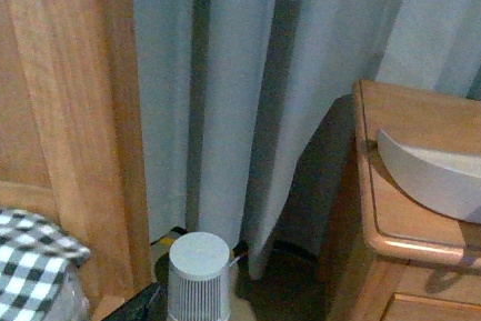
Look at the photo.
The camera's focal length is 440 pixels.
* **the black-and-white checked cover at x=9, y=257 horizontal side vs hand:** left
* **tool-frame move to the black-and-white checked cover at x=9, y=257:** 0.247 m to the left, 0.143 m down and 0.215 m forward
